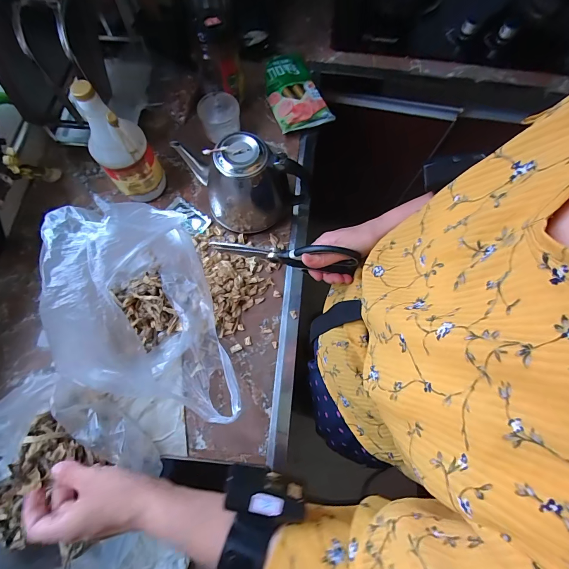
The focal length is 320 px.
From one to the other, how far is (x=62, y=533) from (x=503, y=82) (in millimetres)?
1105

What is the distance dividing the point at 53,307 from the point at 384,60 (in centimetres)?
82.1

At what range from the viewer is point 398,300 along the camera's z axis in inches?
11.15

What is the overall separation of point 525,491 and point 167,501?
27.6cm

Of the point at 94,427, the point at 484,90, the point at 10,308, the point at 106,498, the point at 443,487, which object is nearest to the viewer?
the point at 443,487

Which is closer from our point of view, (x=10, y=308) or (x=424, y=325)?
(x=424, y=325)

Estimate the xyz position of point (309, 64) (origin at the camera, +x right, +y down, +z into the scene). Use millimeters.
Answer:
(59, -509, 732)

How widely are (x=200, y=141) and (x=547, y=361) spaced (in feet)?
2.37

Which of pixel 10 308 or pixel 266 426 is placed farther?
pixel 10 308

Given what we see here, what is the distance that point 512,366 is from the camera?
154mm

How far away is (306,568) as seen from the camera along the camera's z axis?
247 mm

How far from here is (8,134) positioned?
1.959 feet

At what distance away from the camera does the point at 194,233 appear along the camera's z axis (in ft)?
1.94

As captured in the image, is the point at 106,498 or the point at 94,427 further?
the point at 94,427

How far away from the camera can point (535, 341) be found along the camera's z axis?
0.496 ft

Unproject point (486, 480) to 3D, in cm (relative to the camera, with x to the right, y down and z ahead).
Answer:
(10.5, 10.2, 16.4)

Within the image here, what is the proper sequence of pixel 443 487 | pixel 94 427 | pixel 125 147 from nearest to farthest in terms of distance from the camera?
pixel 443 487, pixel 94 427, pixel 125 147

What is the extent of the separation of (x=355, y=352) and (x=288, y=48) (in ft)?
2.37

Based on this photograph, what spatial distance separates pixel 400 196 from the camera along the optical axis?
1.06 m

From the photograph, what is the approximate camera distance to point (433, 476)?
20.1 centimetres

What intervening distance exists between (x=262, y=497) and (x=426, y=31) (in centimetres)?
107.9

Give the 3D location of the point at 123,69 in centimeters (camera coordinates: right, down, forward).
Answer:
(-35.8, -47.9, 70.5)

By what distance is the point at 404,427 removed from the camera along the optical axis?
0.25 m
